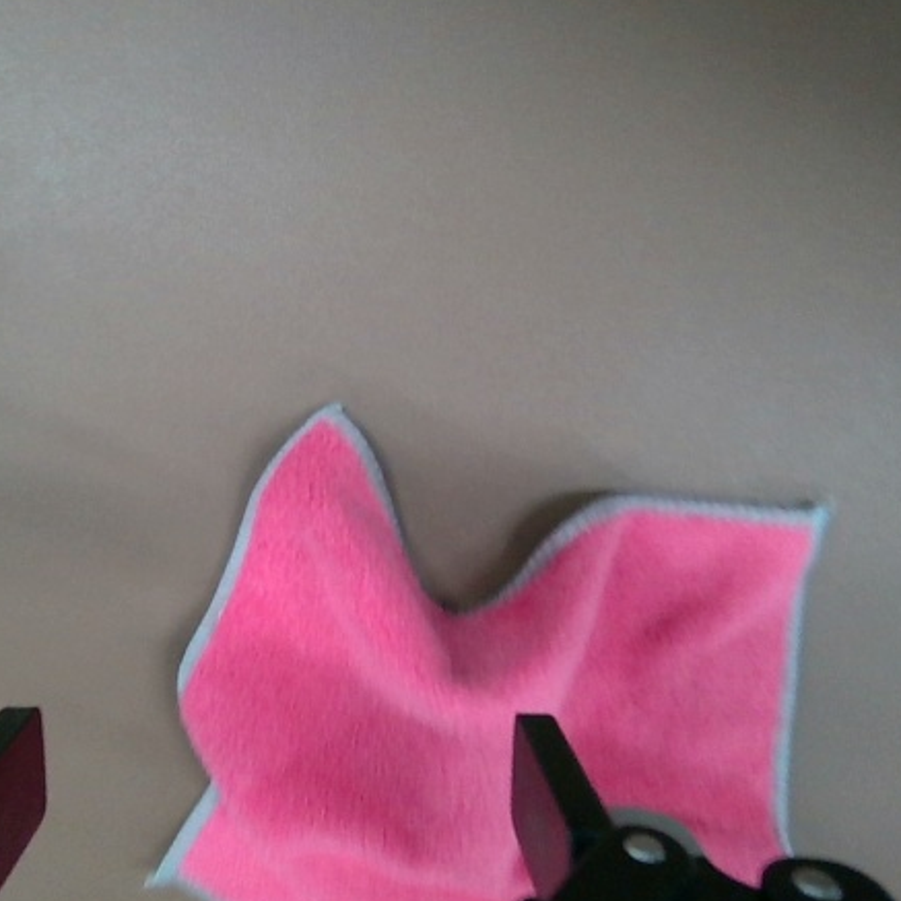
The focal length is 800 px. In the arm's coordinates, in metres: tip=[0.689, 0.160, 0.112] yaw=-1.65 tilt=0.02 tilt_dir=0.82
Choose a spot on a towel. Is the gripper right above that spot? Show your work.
Towel: at (349, 704)
Spot straight below the gripper: (308, 587)
Error right in the picture ≈ 0.013 m
Error up in the picture ≈ -0.040 m
Picture right, in the arm's axes = (cos(yaw), sin(yaw)) = (cos(-1.65), sin(-1.65)) = (-0.079, -0.997)
Picture up, in the arm's axes = (-sin(yaw), cos(yaw)) = (0.997, -0.079)
Move = error right × picture right + error up × picture up = 0.013 × (-0.079, -0.997) + (-0.040) × (0.997, -0.079) = (-0.041, -0.010) m
Target = tip + move = (0.689, 0.160) + (-0.041, -0.010) = (0.648, 0.150) m
Length of the move = √((-0.041)² + (-0.010)²) = 0.042 m
Lined up (within 0.02 m)? 0.042 ≥ 0.02, so no
